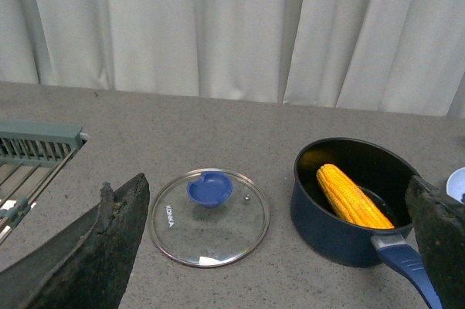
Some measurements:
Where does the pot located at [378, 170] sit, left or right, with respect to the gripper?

right

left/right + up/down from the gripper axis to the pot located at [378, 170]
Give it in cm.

18.9 centimeters to the right, 21.9 centimeters down

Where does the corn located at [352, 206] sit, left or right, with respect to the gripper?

right

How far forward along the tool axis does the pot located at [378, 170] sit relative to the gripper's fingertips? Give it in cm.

29.0 centimeters

